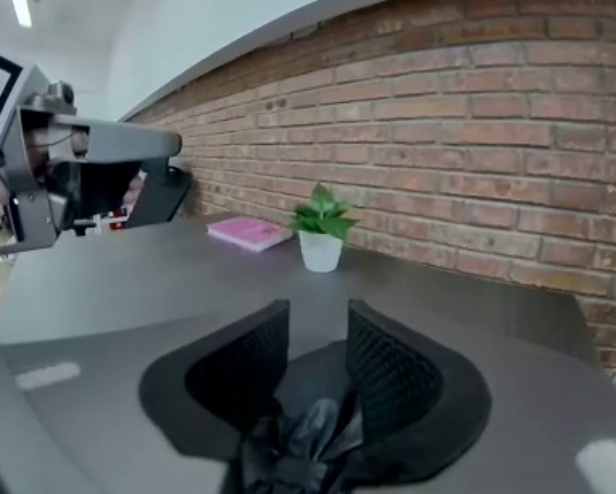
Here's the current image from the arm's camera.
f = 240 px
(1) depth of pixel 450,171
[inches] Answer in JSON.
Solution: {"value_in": 18}
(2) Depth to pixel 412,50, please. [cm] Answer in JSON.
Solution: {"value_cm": 42}
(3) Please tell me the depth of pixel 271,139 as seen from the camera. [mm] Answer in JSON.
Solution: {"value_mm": 802}
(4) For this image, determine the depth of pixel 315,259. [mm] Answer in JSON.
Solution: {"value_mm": 550}
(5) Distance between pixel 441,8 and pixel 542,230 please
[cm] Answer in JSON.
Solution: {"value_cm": 55}
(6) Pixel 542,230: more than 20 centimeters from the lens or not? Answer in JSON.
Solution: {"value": true}
